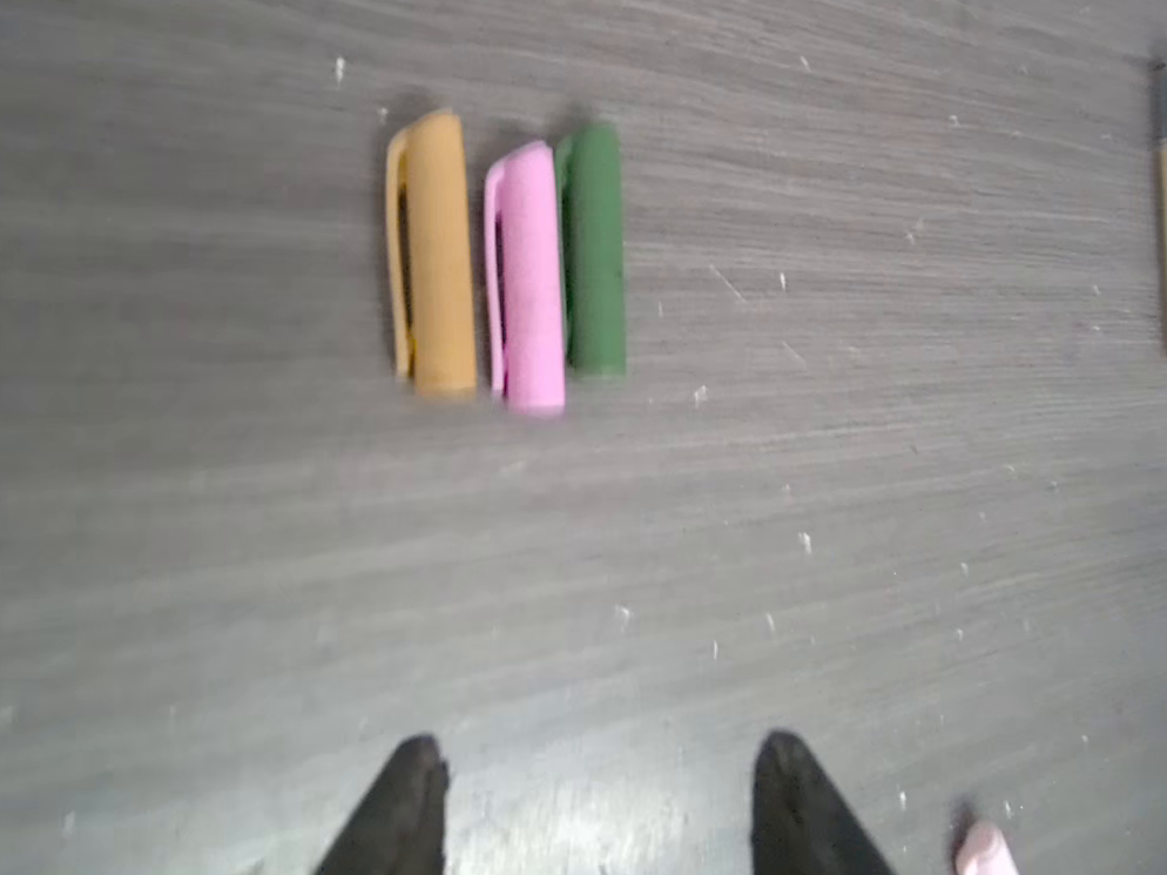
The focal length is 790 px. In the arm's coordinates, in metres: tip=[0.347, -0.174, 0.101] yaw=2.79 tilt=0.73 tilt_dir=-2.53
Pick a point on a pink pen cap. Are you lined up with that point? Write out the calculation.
Pink pen cap: at (521, 183)
Spot straight below the gripper: (397, 626)
Gap right in the image ≈ 0.022 m
Gap up in the image ≈ 0.093 m
Image right, in the arm's axes = (cos(yaw), sin(yaw)) = (cos(2.79), sin(2.79)) = (-0.939, 0.344)
Image up, in the arm's axes = (-sin(yaw), cos(yaw)) = (-0.344, -0.939)
Move = gap right × image right + gap up × image up = 0.022 × (-0.939, 0.344) + 0.093 × (-0.344, -0.939) = (-0.053, -0.080) m
New position = tip + move = (0.347, -0.174) + (-0.053, -0.080) = (0.294, -0.254) m
Length of the move = √((-0.053)² + (-0.080)²) = 0.096 m
Lined up (within 0.02 m)? 0.096 ≥ 0.02, so no
